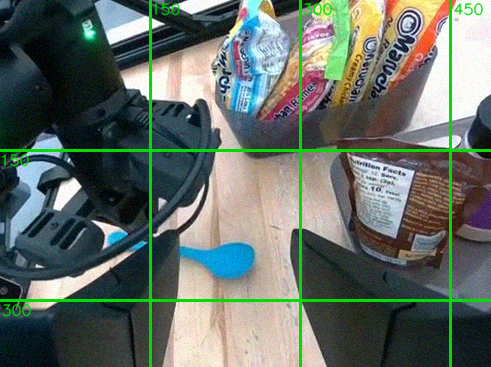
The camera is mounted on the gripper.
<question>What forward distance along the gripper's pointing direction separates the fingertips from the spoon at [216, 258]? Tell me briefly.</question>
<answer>18.1 centimetres ahead.</answer>
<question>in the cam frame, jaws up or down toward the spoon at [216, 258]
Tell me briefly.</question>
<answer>Down, in its own frame.</answer>
